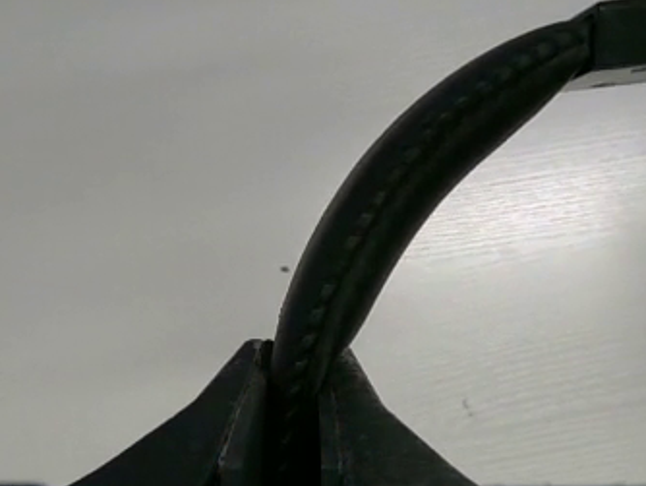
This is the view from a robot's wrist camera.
Q1. Which is nearest the camera out of the surface at [414, 426] and the surface at [527, 107]?
A1. the surface at [527, 107]

Q2. From the camera, how far is the surface at [482, 481]?
A2. 0.462 metres

Q3. is the surface at [412, 153] behind the surface at [552, 310] depth-wise
A3. no

